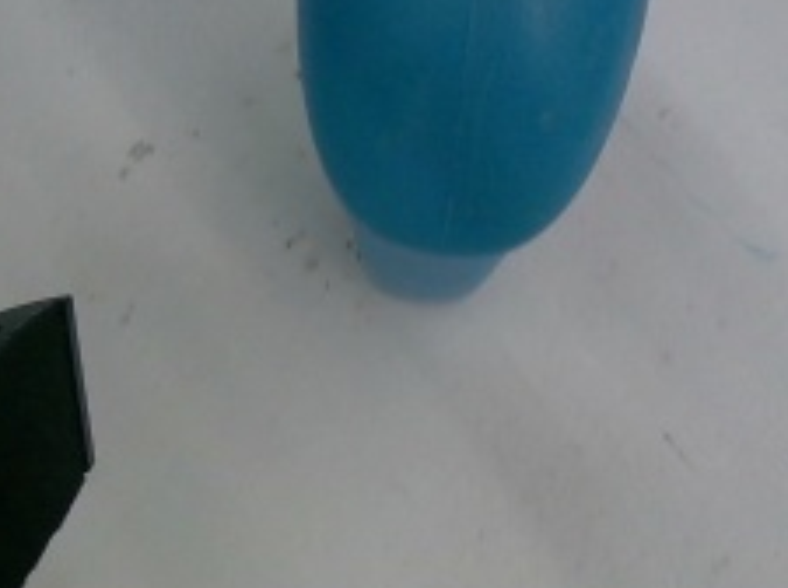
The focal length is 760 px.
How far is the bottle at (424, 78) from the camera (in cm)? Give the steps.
Actual size ≈ 4.7 cm
Edges: (302, 78), (628, 78)
Apparent size = 628 - 302 = 326 px
Depth = focal length × actual size / apparent size = 760 × 4.7 / 326 = 11.0 cm
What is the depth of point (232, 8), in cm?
27.8
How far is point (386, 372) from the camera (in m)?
0.26
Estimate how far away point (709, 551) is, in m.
0.25
